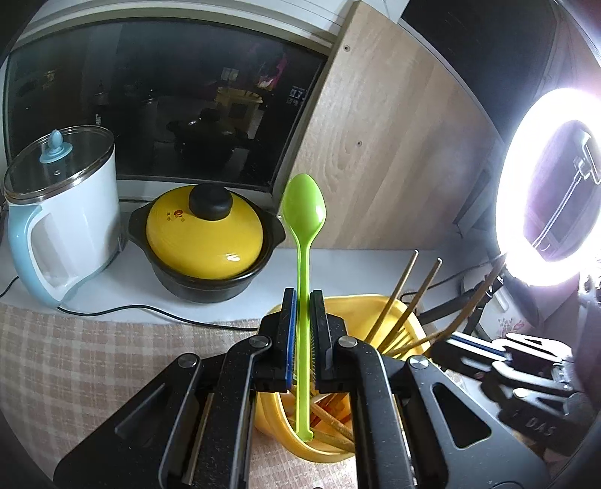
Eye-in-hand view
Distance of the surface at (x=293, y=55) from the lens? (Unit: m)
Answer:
Roughly 0.272 m from the viewpoint.
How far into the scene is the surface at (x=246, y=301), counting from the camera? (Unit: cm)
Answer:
The depth is 29.1 cm.
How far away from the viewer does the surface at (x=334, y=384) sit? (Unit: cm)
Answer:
It's roughly 6.3 cm from the lens.
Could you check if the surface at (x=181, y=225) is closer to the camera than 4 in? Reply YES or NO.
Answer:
NO.
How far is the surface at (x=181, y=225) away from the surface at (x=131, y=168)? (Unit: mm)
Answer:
Best guess: 233 mm.
